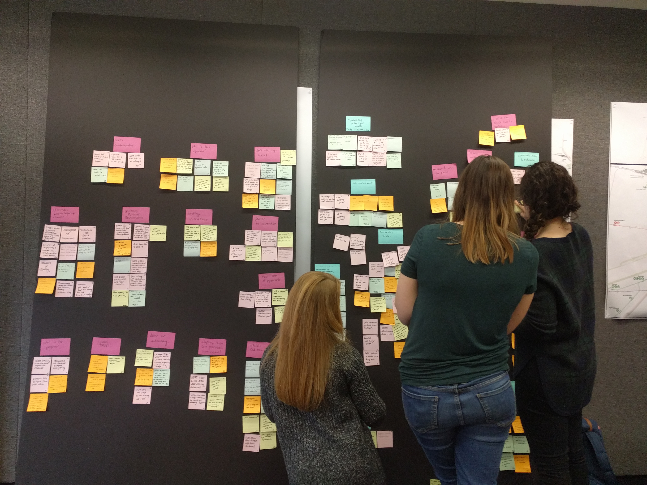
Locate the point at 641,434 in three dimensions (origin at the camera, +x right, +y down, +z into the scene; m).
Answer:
(1.85, 1.12, 2.22)

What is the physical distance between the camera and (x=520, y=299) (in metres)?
1.20

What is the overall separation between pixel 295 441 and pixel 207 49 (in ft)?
6.41

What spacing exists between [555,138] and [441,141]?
724 millimetres

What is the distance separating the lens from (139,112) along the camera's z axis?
2027 mm

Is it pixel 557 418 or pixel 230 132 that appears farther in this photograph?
pixel 230 132

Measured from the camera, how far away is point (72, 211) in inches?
78.4

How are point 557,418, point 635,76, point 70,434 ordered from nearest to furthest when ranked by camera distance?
point 557,418
point 70,434
point 635,76

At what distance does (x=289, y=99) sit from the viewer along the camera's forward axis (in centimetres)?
205

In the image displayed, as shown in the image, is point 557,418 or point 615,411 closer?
point 557,418

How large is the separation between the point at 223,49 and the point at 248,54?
140mm

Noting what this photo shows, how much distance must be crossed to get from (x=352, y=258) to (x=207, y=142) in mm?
992

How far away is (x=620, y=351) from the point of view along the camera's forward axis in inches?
88.0

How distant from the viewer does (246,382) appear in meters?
1.99

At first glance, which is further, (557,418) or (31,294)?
(31,294)

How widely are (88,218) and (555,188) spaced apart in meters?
2.16

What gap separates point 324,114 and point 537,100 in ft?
3.92

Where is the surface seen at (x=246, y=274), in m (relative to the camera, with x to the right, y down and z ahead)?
(-0.41, 0.17, 2.02)

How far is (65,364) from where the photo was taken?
6.41 feet

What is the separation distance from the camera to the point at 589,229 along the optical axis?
224cm

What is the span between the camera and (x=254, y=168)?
2.03m

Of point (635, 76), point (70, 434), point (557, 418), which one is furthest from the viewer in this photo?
point (635, 76)

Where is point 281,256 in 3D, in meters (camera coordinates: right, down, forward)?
(-0.22, 0.08, 2.02)
